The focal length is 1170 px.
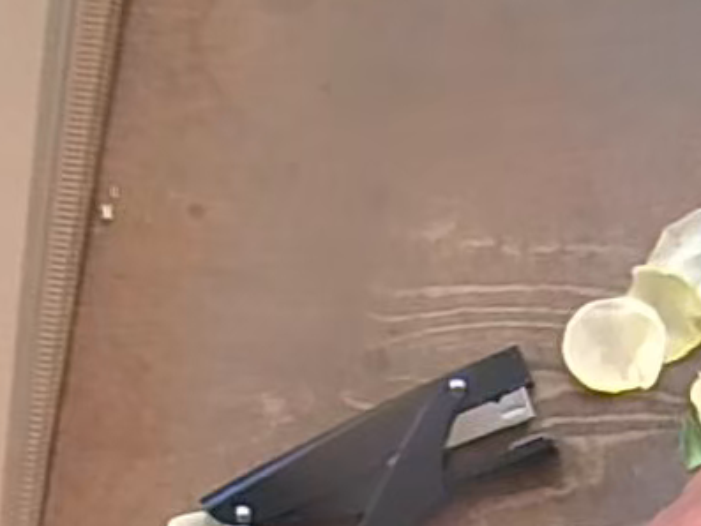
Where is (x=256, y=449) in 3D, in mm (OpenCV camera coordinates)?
(-42, 85, 528)

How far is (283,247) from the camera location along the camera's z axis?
0.546 m

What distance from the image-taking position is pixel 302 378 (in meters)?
0.532

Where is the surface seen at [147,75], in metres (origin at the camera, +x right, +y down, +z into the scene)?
(-0.094, -0.087, 0.574)

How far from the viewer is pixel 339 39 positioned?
55.7 cm

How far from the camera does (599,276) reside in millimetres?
508

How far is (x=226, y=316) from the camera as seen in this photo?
54.7 cm

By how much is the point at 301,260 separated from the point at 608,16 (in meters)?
0.175

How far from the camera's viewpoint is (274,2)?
1.866 feet

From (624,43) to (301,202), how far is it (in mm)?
161

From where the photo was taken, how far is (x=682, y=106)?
1.681ft

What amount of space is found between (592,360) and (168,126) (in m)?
0.227

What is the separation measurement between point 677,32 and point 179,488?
0.302 metres

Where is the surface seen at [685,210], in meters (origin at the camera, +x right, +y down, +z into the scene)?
(0.147, -0.022, 0.508)

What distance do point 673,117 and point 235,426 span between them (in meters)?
0.239

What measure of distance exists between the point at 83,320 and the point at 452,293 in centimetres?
17.4

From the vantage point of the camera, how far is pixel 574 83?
0.524 metres

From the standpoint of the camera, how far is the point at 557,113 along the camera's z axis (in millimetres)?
524
